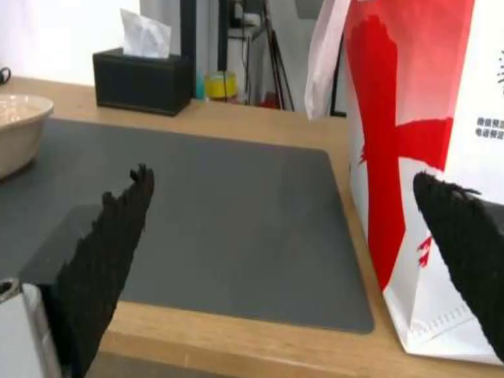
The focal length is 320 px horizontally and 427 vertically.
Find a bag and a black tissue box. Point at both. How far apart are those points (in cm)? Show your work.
Bag: at (459, 30), depth ≈ 23.1 cm
Black tissue box: at (141, 84), depth ≈ 74.3 cm
Difference across the image ≈ 43.1 cm
Depth difference = 74.3 − 23.1 = 51.2 cm
Straight-line distance = √(difference across the image² + depth difference²) = √(43.1² + 51.2²) = 66.9 cm
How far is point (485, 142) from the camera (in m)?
0.237
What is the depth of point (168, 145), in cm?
61.4
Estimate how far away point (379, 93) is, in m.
0.293
